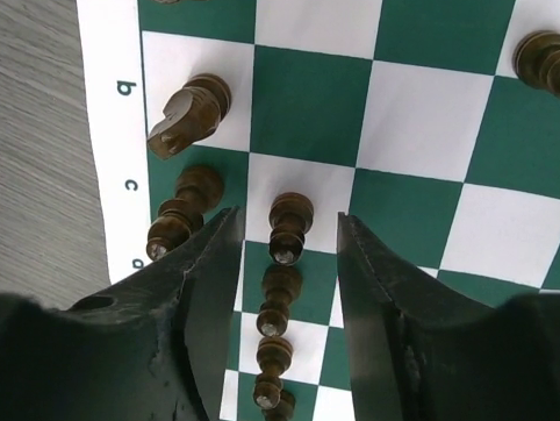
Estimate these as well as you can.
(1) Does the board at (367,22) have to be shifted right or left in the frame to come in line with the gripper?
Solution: left
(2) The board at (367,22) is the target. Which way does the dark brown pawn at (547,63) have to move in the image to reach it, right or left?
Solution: left
